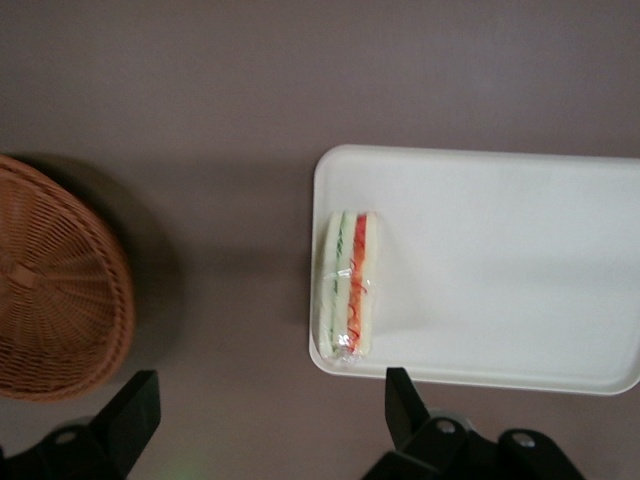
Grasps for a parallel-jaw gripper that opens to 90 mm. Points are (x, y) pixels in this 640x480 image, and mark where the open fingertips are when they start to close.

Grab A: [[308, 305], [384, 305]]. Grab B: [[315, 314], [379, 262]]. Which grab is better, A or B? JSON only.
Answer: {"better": "A", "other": "slips"}

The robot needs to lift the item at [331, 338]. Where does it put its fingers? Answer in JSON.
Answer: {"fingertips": [[309, 286], [383, 292]]}

